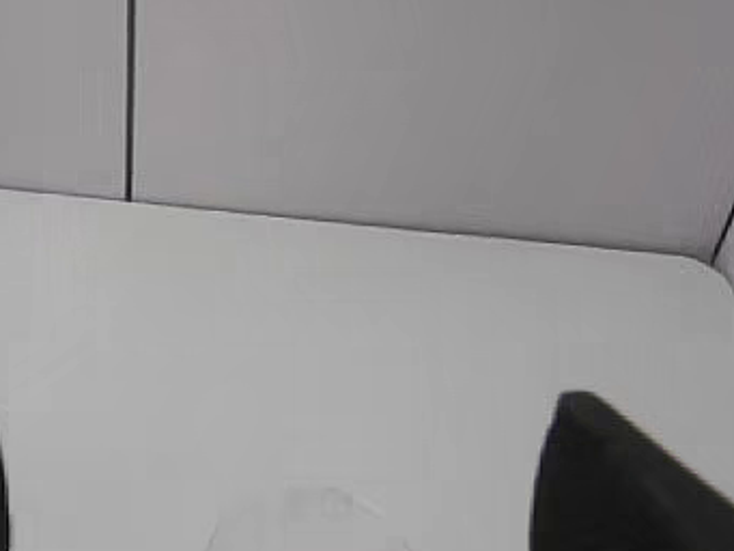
Comparing how far the spot at pixel 173,457 and the spot at pixel 57,212 are from the camera, the farther is the spot at pixel 57,212.
Comparing how far the spot at pixel 341,231 and the spot at pixel 267,450 are from the camera, the farther is the spot at pixel 341,231.
The spot at pixel 509,166 has a depth from the camera of 66.1 centimetres.
From the viewpoint of this photo, the spot at pixel 586,272 is 66.5 centimetres away.
In this image, the depth of the spot at pixel 351,115 is roughly 63.6 centimetres.
The spot at pixel 173,457 lies at a distance from the spot at pixel 351,115 of about 24.5 centimetres.
Taking depth into account, the spot at pixel 267,450 and the spot at pixel 57,212 are 23.1 centimetres apart.
A string stretched from the spot at pixel 509,166 to the spot at pixel 586,272 would measure 8.1 centimetres.
